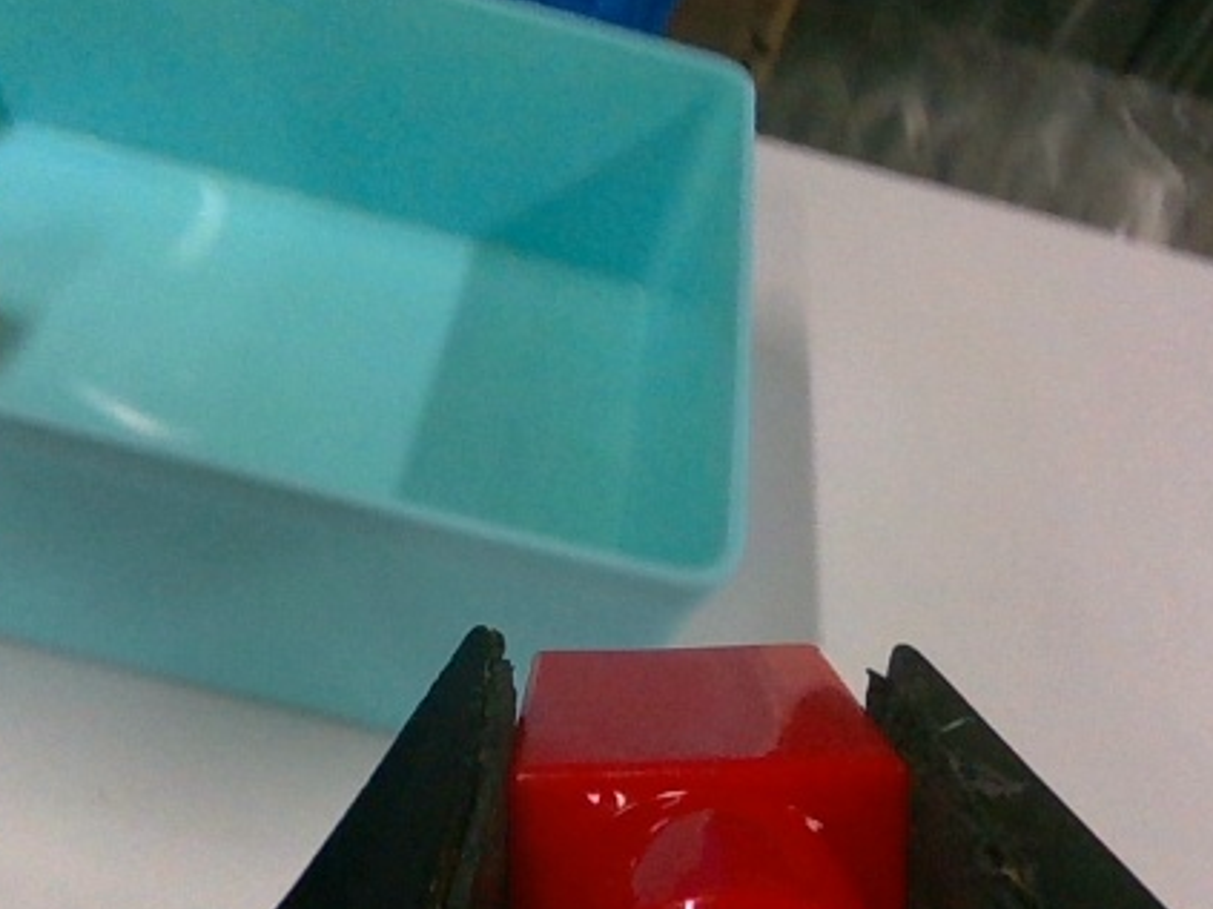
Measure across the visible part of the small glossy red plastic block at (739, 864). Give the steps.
Real size ≈ 2.8 cm
Opposite edges: (511, 864), (904, 864)
Size in the image = 904 − 511 = 393 px
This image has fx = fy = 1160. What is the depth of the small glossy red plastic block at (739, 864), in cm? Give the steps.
Distance = focal length × real size ÷ size in the image = 1160 × 2.8 ÷ 393 = 8.3 cm
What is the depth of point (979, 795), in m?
0.08
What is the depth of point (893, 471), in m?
0.43
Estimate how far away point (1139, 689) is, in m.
0.39
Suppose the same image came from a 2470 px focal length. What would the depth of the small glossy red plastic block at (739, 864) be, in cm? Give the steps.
Distance = focal length × real size ÷ size in the image = 2470 × 2.8 ÷ 393 = 17.6 cm
